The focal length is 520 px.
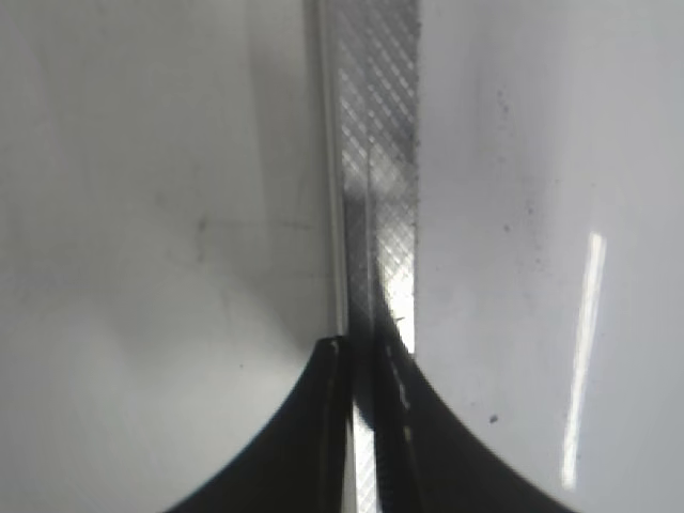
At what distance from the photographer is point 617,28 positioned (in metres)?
0.10

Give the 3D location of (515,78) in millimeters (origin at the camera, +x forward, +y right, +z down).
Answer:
(99, 32, -30)

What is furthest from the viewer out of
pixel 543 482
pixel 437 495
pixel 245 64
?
pixel 543 482

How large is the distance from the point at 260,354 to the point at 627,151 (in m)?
0.09

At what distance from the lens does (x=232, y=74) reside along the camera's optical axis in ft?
0.30

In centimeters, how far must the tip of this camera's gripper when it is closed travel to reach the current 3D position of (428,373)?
1.8

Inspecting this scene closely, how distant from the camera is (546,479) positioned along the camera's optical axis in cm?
13.9

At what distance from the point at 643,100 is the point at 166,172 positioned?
93 millimetres

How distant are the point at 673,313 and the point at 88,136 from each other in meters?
0.13

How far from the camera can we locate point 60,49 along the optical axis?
0.09 m

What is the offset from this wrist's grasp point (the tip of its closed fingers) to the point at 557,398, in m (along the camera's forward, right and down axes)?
(0.009, 0.050, 0.003)

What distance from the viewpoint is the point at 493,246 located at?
4.36 inches

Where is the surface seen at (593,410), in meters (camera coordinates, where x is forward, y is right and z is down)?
(0.133, 0.063, 0.043)

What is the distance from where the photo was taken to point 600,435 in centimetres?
13.6

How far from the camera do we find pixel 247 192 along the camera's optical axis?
100 mm

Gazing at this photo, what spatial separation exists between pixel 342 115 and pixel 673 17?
68 mm

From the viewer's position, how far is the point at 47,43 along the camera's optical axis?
88 mm

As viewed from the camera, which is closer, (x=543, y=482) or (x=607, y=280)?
(x=607, y=280)

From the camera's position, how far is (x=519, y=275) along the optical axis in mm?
114

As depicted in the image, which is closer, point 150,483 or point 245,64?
point 245,64

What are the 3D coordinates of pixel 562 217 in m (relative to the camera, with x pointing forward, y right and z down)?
(0.111, 0.046, -0.005)

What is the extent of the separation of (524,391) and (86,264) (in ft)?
0.33

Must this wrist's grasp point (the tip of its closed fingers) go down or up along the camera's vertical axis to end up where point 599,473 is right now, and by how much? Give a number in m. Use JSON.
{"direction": "down", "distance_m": 0.028}

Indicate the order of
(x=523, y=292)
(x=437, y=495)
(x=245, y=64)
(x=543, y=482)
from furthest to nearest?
(x=543, y=482) → (x=523, y=292) → (x=245, y=64) → (x=437, y=495)

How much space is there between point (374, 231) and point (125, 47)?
0.06 meters

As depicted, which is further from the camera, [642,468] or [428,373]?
[642,468]

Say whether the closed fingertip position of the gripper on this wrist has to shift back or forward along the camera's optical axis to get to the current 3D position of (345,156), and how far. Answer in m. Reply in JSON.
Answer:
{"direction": "back", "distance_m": 0.021}
